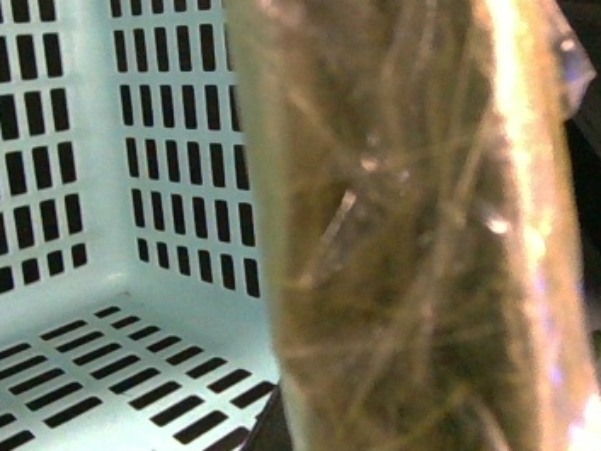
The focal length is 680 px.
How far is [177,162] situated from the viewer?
337 mm

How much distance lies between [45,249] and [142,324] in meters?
0.065

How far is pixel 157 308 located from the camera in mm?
367

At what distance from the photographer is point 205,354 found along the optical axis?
1.084ft

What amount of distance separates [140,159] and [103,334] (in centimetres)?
9.1

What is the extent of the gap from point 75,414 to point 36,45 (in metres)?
0.179

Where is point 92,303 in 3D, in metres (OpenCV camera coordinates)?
(-0.113, 0.042, 0.375)

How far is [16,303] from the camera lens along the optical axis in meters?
0.347

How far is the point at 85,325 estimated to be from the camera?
0.353m

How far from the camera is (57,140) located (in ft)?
1.155

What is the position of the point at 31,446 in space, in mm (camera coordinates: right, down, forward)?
(-106, 87, 276)

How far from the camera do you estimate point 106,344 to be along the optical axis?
338 millimetres

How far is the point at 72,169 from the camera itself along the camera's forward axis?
365 mm

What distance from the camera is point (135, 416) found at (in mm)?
292

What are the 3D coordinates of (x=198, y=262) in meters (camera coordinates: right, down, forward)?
(-0.051, 0.018, 0.347)

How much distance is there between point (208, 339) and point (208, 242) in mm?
47

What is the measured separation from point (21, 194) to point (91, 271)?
5.8 centimetres

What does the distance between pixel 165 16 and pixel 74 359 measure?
6.57 inches
